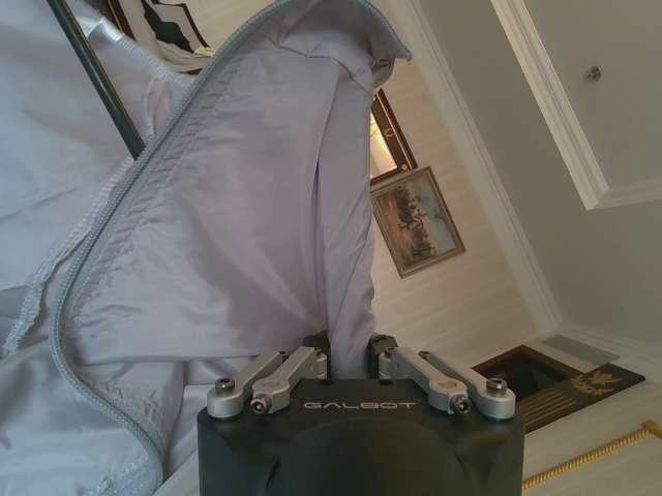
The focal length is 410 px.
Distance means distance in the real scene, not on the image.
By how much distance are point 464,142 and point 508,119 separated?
1.923ft

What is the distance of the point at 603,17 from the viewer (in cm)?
202.6

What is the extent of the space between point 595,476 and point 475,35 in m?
2.84

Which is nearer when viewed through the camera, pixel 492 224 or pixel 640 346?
pixel 640 346

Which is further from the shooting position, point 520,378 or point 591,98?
point 520,378

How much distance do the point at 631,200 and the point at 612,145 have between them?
0.36 metres

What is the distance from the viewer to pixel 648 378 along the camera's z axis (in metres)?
2.34

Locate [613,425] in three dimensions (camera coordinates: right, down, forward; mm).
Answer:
(1511, 919, 2100)

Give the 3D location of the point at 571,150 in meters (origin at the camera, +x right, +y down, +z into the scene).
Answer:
(1.572, -0.642, 2.567)

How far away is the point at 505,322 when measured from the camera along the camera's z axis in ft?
11.70

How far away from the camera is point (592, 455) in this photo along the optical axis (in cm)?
196.0

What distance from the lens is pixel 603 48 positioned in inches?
82.72

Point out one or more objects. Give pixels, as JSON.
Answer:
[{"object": "cloth", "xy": [207, 270]}]

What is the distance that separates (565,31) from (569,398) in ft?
7.14

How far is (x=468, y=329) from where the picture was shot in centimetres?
356.8

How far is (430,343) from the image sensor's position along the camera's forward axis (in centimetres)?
350.6

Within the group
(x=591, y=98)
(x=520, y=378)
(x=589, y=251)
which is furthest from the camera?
(x=520, y=378)

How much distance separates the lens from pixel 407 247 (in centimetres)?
356.8
